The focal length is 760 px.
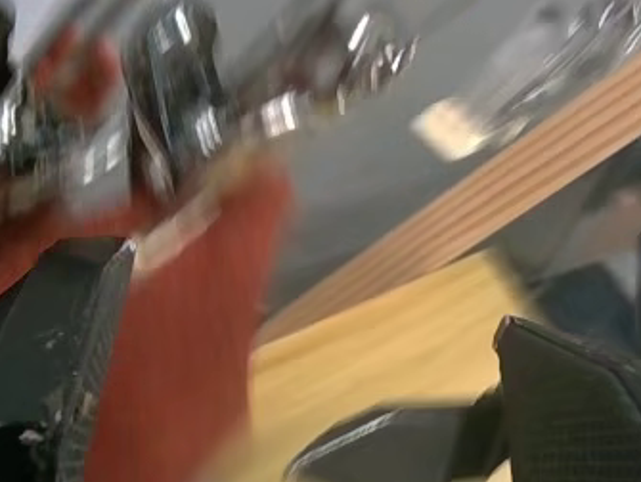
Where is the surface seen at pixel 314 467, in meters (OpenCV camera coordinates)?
(-0.002, 0.052, 0.170)

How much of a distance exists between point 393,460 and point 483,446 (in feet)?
0.08

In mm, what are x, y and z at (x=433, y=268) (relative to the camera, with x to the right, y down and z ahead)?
(85, 22, 580)

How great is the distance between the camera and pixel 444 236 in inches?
23.60

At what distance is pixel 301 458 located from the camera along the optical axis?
6.76 inches

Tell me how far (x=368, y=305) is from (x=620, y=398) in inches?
16.67

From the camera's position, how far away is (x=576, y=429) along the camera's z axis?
0.09 meters

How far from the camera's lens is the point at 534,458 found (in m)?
0.09

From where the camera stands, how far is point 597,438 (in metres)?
0.08

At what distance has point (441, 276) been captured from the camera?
572mm

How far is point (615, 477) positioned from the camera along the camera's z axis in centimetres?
7.9

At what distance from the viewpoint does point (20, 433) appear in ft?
0.20

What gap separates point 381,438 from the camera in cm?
17.4

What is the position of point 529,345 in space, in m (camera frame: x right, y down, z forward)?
(0.028, 0.014, 0.104)
